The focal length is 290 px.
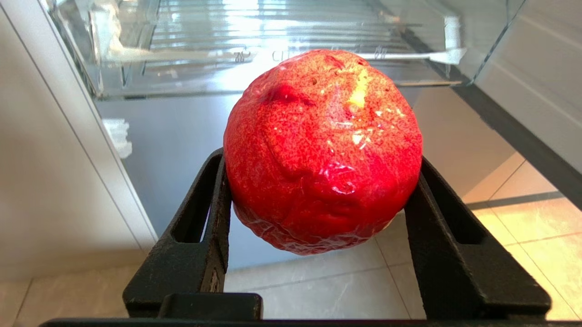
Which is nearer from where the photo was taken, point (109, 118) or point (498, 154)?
point (109, 118)

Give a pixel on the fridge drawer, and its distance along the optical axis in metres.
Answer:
(243, 71), 0.322 metres

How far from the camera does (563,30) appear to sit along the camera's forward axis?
29.0 centimetres

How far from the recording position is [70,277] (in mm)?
974

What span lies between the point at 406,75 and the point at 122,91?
327 millimetres

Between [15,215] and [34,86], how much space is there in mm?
416

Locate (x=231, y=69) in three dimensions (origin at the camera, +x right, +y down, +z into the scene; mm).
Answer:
(-64, -100, 319)

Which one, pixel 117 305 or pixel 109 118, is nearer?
pixel 109 118

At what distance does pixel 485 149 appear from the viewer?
0.941 meters

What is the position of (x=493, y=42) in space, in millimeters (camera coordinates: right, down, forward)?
(245, -145, 353)

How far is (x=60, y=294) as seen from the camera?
36.89 inches

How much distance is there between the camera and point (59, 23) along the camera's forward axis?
1.543 feet

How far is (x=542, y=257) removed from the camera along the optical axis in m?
1.147

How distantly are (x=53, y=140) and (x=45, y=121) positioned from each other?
0.157 feet

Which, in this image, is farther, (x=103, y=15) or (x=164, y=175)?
(x=164, y=175)

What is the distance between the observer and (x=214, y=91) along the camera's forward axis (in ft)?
1.048

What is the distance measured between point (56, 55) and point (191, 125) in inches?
9.59

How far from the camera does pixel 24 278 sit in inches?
37.55
